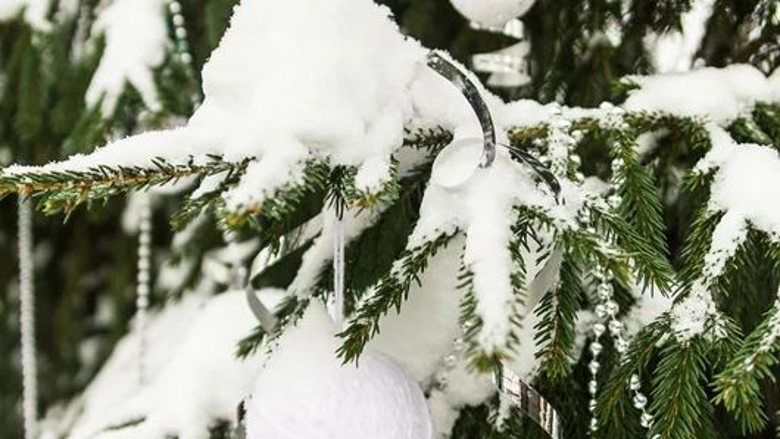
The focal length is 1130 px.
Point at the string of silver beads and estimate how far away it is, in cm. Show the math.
Location: (143, 283)
Endpoints: (142, 386), (146, 193)
Apparent size = √((146 - 142)² + (386 - 193)²) = 193 px
Actual size ≈ 12.3 cm
Distance = focal length × actual size / apparent size = 1130 × 12.3 / 193 = 72.0 cm
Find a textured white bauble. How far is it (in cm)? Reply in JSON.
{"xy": [337, 433], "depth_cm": 47.2}
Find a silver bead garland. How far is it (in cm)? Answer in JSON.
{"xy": [592, 430], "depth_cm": 49.8}
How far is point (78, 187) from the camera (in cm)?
43.6
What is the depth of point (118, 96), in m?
0.64
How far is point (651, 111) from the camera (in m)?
0.52
